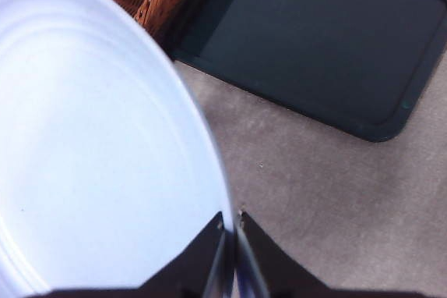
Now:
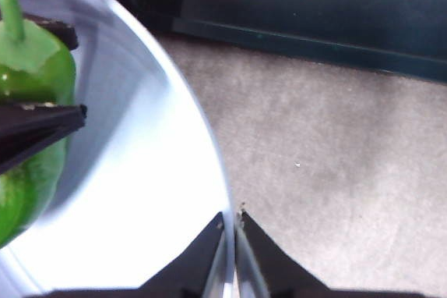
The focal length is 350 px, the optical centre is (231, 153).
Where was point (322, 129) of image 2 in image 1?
[282, 146]
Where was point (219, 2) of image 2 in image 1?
[234, 59]
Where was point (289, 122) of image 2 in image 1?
[261, 139]
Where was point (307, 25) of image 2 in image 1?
[286, 85]
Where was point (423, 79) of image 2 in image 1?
[343, 128]
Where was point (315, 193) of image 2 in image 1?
[269, 186]
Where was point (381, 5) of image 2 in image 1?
[329, 85]
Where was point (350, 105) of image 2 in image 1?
[301, 136]
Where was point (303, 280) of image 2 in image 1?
on the gripper
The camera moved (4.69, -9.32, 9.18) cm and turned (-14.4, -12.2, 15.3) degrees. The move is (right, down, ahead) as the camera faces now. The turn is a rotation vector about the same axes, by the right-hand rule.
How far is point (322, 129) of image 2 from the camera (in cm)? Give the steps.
In image 1: (282, 146)
Lens distortion: small
Without the rotation = (282, 146) rotated by (14.4, 12.2, -15.3) degrees = (349, 28)
Parallax in y = 28 - 129 = -101 px
Pixels from centre = 28 - 153 = -125 px
Depth = (focal length * move down - pixels from centre * move ahead) / parallax = (350 * (-9.32) - (-125) * 9.18) / (-101) = (-3262 - (-1147.5)) / (-101) = -2114.5 / (-101) = 20.9 cm
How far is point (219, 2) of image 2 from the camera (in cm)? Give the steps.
In image 1: (234, 59)
Lens distortion: small
Without the rotation = (234, 59) rotated by (14.4, 12.2, -15.3) degrees = (272, -54)
Parallax in y = -54 - 2 = -56 px
Pixels from centre = -54 - 153 = -207 px
Depth = (focal length * move down - pixels from centre * move ahead) / parallax = (350 * (-9.32) - (-207) * 9.18) / (-56) = (-3262 - (-1900.26)) / (-56) = -1361.74 / (-56) = 24.3 cm
